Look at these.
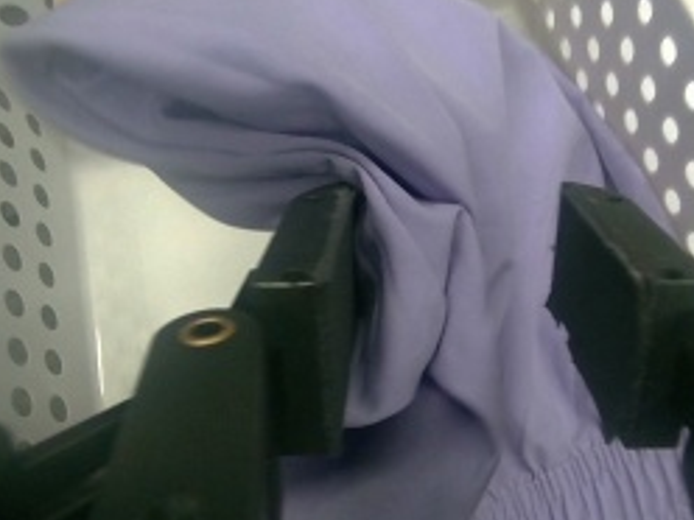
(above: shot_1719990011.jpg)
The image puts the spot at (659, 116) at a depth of 6.5 inches.
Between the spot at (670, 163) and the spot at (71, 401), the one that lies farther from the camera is the spot at (71, 401).
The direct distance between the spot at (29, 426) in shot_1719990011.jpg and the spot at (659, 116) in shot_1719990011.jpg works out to 7.8 inches.
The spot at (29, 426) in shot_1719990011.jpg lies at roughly 7.1 inches from the camera.
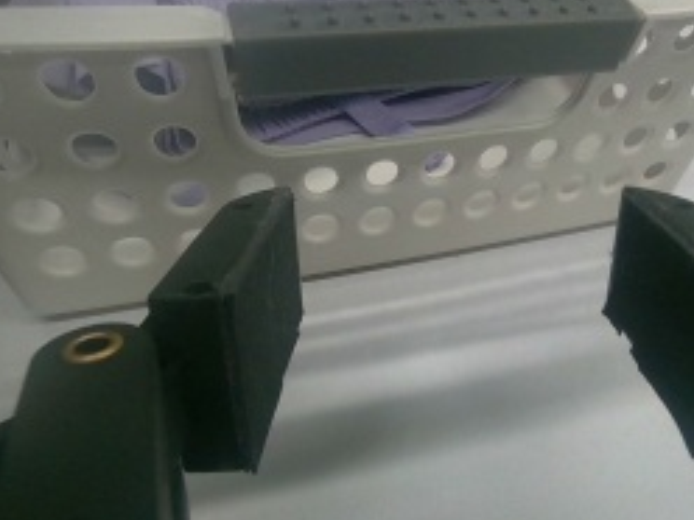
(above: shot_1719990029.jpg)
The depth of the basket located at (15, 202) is 5.1 inches.
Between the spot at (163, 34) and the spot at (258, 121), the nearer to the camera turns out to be the spot at (163, 34).
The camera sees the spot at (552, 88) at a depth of 9.4 inches.
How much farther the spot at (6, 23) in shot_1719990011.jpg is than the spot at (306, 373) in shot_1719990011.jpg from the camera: 5.1 inches.
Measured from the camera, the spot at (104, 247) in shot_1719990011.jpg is 9.4 inches away.
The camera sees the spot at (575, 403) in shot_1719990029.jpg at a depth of 5.9 inches.
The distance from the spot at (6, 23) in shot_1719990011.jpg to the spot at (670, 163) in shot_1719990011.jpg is 8.4 inches.
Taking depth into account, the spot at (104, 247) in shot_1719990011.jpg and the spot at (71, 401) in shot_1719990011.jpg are 2.4 inches apart.
